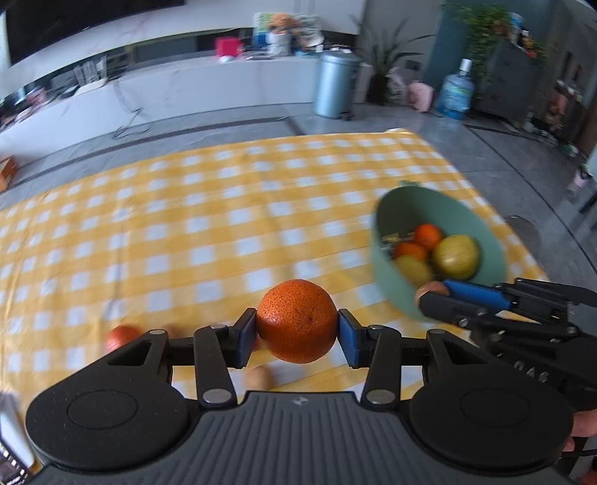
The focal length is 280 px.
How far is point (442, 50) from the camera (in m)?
1.795
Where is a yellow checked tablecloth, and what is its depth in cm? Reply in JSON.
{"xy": [224, 224], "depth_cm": 38.8}
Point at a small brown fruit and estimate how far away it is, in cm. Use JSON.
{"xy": [259, 377], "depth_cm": 24.4}
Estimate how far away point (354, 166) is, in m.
0.515
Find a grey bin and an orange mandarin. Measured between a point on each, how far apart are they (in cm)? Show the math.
Grey bin: pixel (334, 84), depth ≈ 139.3 cm
Orange mandarin: pixel (296, 321), depth ≈ 13.1 cm
Offset across the image ≈ 99.8 cm
Depth offset = 139.3 - 13.1 = 126.2 cm
Distance = sqrt(offset across the image^2 + depth offset^2) = sqrt(99.8^2 + 126.2^2) = 160.9 cm
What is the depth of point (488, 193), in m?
1.319
